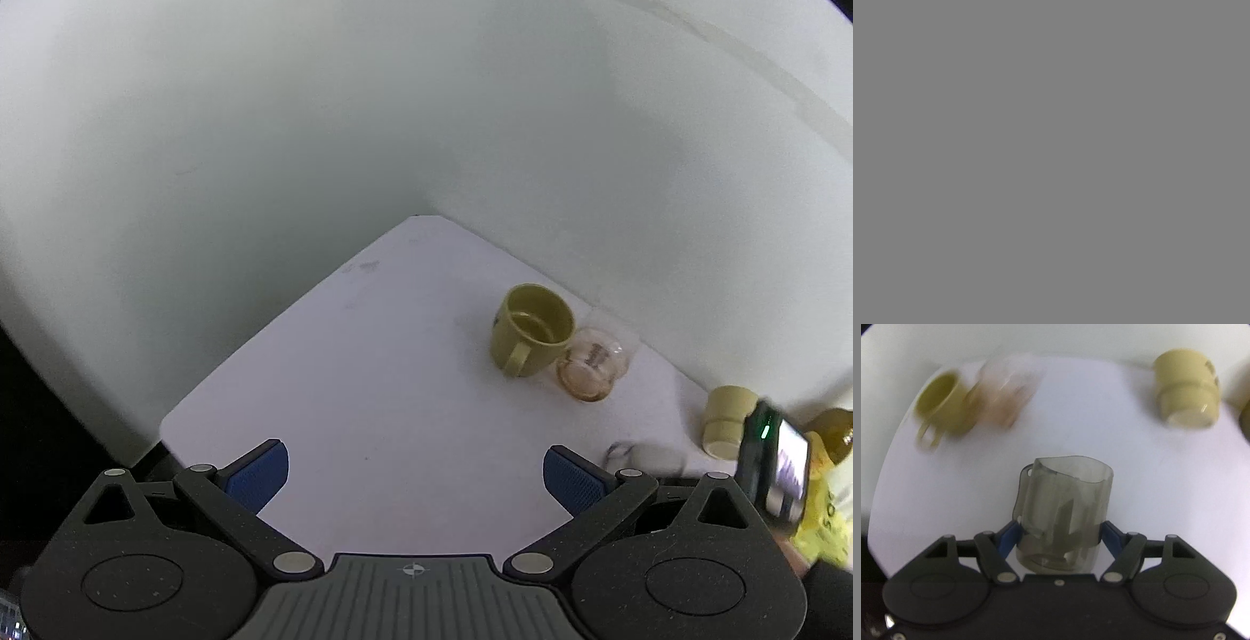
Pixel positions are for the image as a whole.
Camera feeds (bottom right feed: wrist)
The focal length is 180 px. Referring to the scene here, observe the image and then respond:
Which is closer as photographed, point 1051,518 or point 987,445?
point 1051,518

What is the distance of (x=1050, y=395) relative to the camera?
0.720 feet

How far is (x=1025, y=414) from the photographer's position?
8.55 inches

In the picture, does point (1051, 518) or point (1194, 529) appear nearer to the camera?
point (1051, 518)

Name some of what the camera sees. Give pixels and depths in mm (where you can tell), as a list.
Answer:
- white table (1080,440): 196 mm
- smoky grey see-through cup (1063,508)

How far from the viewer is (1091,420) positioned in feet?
0.658

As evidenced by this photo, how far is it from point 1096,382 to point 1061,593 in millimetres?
251

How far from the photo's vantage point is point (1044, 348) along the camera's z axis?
0.835 ft

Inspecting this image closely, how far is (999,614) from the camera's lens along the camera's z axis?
0.041 meters

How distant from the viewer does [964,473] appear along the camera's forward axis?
21.0 centimetres

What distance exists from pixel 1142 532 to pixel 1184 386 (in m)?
0.168

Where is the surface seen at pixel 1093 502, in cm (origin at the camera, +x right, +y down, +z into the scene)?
(2.2, 0.7, 11.6)

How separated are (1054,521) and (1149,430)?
162 millimetres

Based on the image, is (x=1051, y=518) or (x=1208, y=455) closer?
(x=1051, y=518)

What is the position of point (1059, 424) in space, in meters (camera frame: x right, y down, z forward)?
(-0.001, -0.079, 0.205)

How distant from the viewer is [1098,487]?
11.8cm

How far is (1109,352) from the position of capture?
0.756 feet

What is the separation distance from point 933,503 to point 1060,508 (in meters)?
0.203
